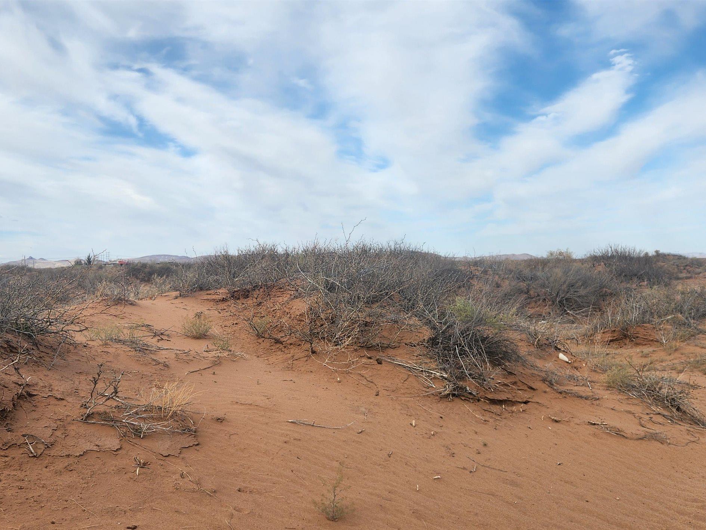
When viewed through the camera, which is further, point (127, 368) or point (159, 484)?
point (127, 368)

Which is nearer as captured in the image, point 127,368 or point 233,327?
point 127,368

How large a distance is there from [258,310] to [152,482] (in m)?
5.43

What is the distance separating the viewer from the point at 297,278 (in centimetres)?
869

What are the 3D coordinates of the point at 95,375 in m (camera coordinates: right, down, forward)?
(-2.61, 1.13, 4.36)

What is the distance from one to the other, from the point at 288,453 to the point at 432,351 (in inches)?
116

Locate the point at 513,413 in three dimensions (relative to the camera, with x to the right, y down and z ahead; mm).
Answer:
(1794, 1723, 5815)

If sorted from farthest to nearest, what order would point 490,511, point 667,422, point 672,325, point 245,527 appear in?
1. point 672,325
2. point 667,422
3. point 490,511
4. point 245,527

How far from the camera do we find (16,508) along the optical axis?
7.97 ft

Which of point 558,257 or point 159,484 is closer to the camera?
point 159,484

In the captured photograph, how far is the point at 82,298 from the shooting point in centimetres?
925

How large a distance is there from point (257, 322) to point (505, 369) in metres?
3.73

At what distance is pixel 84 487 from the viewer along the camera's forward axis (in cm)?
276

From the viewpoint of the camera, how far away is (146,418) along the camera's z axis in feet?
11.9

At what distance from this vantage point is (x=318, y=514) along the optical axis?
3128 millimetres

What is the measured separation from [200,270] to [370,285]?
316 inches

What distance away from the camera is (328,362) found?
6.35 metres

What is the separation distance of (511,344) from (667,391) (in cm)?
187

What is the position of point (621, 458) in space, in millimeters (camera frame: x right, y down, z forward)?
(2562, 1899, 5096)

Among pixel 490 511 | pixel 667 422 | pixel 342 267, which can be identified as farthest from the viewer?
pixel 342 267

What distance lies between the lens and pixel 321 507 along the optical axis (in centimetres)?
315

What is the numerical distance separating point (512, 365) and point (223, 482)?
4.66m

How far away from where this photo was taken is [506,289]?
14692 mm
